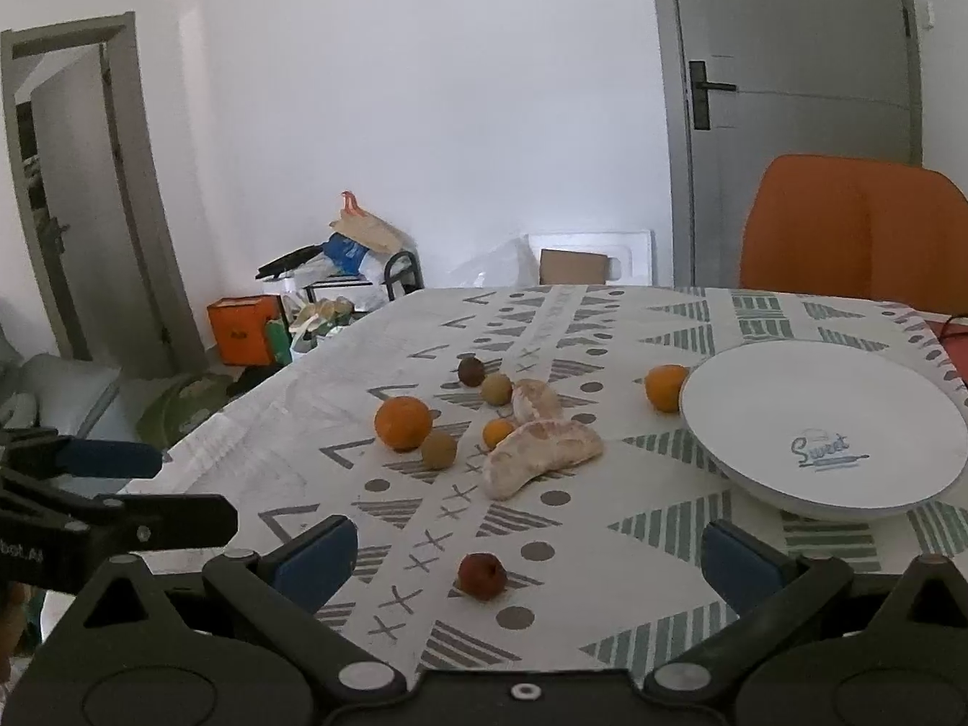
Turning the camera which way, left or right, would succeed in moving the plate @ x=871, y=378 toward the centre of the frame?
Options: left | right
right
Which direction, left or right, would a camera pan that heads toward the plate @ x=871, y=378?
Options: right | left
right
